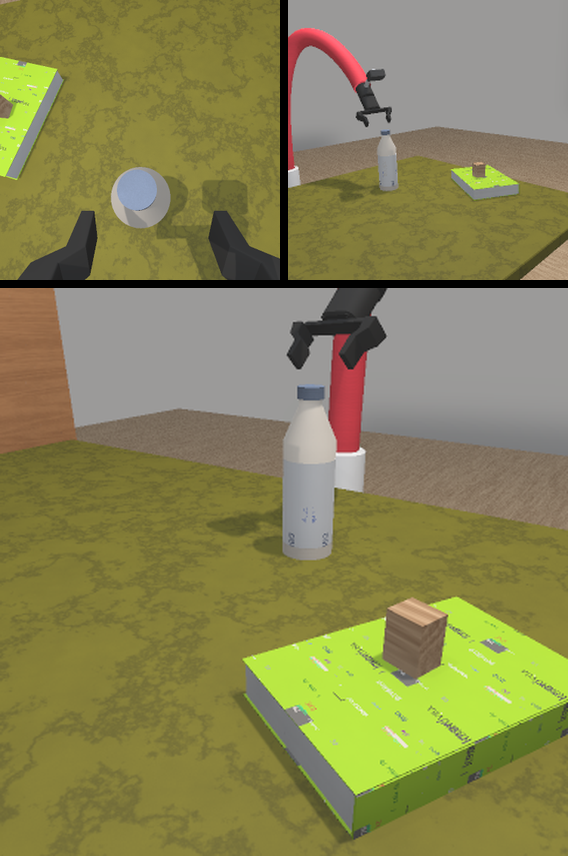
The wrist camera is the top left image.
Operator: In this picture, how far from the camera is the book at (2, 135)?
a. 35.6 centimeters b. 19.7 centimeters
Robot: a
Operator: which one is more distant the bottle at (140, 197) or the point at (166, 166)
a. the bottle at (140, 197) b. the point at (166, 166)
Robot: b
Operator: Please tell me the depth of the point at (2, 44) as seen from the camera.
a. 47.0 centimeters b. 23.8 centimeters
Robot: a
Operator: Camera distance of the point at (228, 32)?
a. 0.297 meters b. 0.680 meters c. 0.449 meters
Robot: c
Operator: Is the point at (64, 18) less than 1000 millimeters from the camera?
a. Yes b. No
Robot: a
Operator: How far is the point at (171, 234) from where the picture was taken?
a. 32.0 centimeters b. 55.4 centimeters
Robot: a
